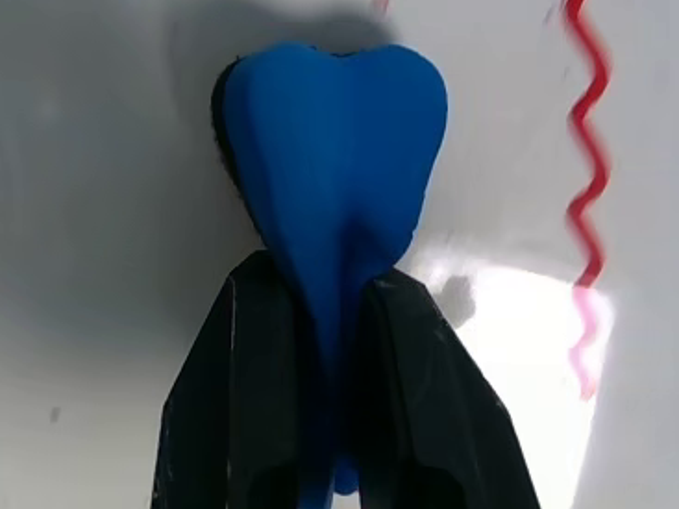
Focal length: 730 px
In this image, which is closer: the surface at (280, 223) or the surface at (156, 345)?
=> The surface at (280, 223).
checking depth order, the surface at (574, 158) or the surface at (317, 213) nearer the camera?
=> The surface at (317, 213).
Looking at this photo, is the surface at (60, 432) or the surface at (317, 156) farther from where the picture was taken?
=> The surface at (60, 432).
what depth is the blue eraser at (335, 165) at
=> 10.9 centimetres.
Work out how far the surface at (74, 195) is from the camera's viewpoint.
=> 12.4 centimetres.
